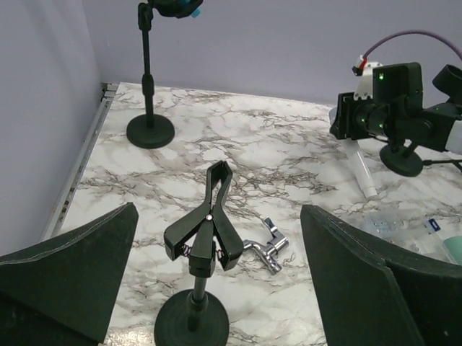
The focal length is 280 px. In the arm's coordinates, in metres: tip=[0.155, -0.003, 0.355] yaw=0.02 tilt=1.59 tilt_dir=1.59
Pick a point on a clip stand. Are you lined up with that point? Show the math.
Clip stand: at (193, 317)
Going straight down, the gripper lands at: (213, 248)
Gap right in the image ~ -0.005 m
Gap up in the image ~ 0.012 m (as if seen from straight overhead; perspective puts the point's pixel below the landing spot)
Image right, in the arm's axes = (cos(yaw), sin(yaw)) = (cos(0.02), sin(0.02)) = (1.000, 0.020)
Image up, in the arm's axes = (-sin(yaw), cos(yaw)) = (-0.020, 1.000)
Move = gap right * image right + gap up * image up = -0.005 * (1.000, 0.020) + 0.012 * (-0.020, 1.000) = (-0.005, 0.012) m
Target = tip + move = (0.155, -0.003) + (-0.005, 0.012) = (0.150, 0.009) m
Distance to move = sqrt((-0.005)**2 + 0.012**2) = 0.013 m
Lined up (within 0.02 m)? 0.013 < 0.02, so yes
